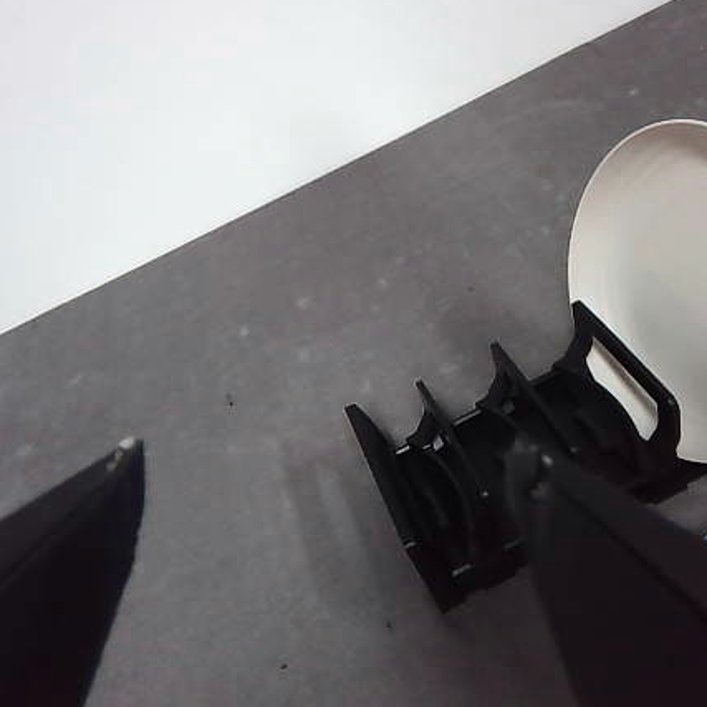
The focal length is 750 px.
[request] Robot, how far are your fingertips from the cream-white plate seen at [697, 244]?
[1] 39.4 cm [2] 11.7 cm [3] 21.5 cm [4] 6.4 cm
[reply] [1] 39.4 cm
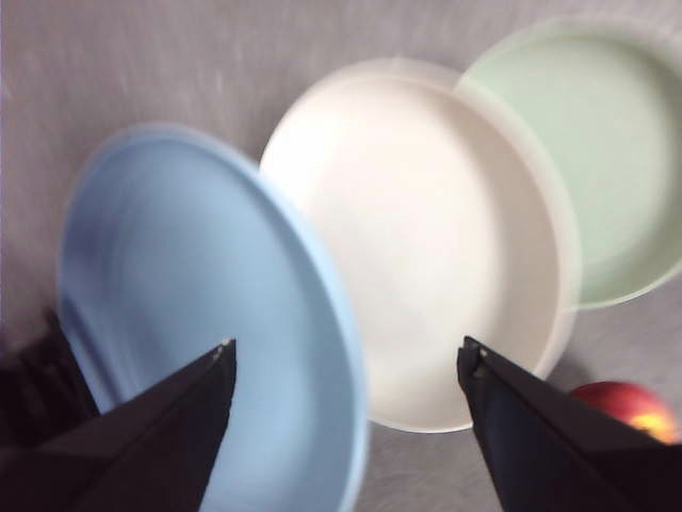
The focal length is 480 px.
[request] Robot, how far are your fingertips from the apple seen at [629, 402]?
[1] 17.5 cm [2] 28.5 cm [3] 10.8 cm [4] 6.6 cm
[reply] [2] 28.5 cm
